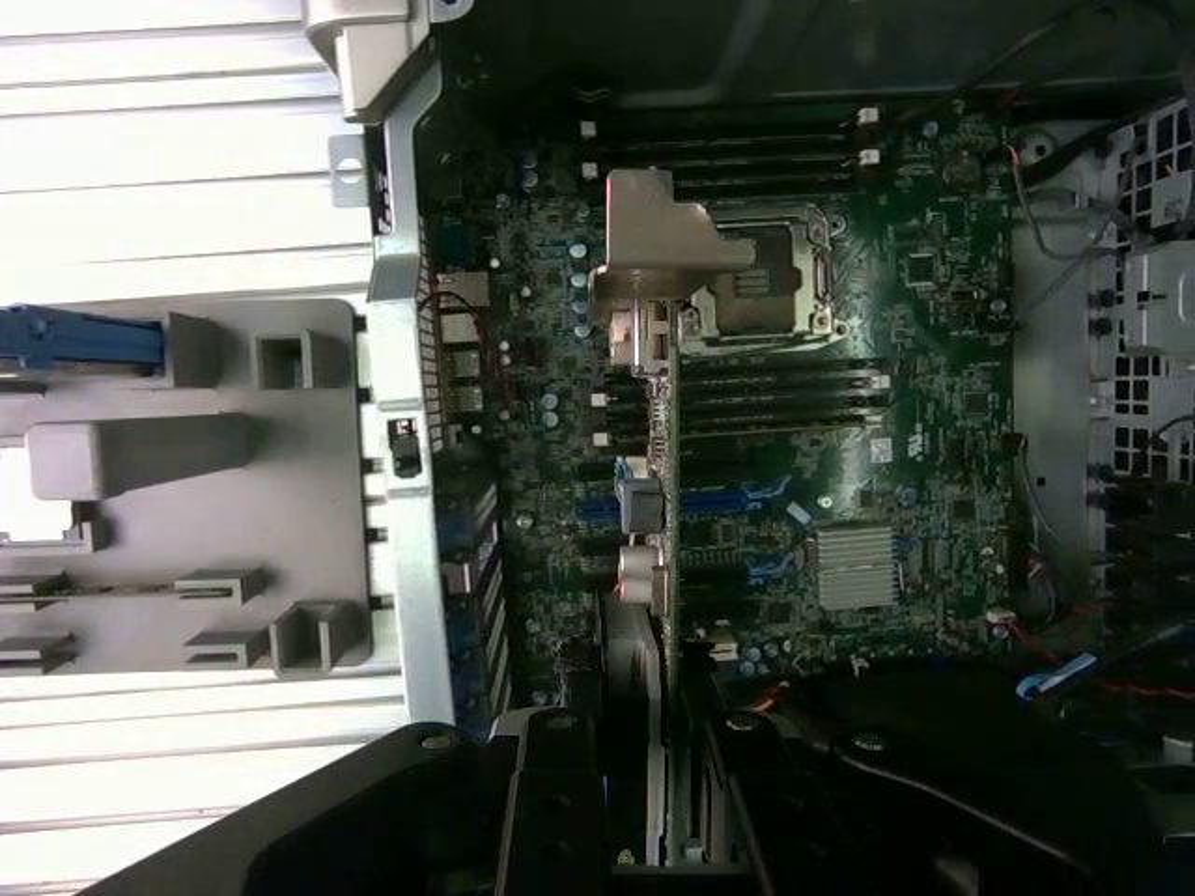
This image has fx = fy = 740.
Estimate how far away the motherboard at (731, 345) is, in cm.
39.6
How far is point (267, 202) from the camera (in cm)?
40.0
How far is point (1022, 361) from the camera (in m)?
0.412
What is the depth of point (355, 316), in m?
0.407
